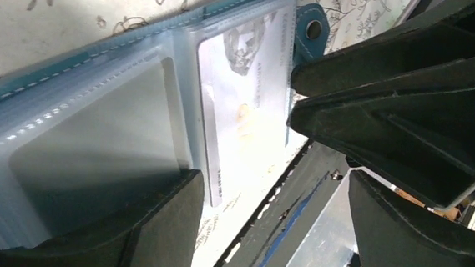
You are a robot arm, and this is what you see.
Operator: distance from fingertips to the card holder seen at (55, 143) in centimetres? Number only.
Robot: 8
